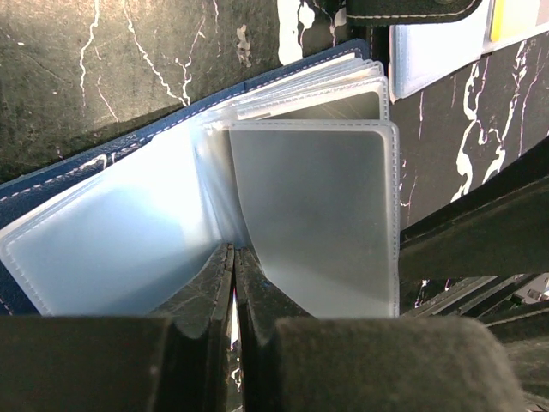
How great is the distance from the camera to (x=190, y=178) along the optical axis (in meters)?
0.121

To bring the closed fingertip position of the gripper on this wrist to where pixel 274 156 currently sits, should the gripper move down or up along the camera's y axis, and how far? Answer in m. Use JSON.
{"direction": "up", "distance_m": 0.035}

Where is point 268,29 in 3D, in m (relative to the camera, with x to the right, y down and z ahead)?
(-0.002, -0.061, 0.130)

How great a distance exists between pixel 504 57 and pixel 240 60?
0.186 m

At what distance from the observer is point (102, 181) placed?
101 mm

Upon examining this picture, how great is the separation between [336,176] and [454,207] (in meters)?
0.035

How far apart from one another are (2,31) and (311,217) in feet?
0.331

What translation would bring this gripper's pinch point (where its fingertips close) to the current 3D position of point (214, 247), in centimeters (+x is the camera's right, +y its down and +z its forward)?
(-0.5, -0.4, -1.4)

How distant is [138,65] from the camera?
10.7cm

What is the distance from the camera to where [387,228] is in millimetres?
115

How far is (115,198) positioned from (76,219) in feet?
0.040

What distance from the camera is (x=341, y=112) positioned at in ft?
0.393

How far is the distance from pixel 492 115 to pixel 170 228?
226 millimetres

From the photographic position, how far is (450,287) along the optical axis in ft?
1.004

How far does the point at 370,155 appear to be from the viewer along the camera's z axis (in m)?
0.111

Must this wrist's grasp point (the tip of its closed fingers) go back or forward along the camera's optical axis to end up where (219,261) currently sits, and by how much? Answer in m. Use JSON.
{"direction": "back", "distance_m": 0.027}

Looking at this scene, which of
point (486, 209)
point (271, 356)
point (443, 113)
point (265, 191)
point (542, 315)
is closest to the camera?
point (271, 356)

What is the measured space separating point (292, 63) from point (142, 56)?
0.188ft

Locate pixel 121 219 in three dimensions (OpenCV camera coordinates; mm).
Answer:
(-45, 4, 104)

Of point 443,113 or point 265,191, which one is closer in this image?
point 265,191

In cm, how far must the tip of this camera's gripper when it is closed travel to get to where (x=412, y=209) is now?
12.9

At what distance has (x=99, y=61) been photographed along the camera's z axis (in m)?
0.100

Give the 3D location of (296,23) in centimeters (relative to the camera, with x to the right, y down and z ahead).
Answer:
(0.8, -6.6, 13.6)

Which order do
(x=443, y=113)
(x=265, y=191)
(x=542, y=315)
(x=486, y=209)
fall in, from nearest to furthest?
(x=542, y=315) → (x=486, y=209) → (x=265, y=191) → (x=443, y=113)

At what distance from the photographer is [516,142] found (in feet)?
0.936

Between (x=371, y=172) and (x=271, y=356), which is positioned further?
(x=371, y=172)

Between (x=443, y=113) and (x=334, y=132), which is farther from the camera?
(x=443, y=113)
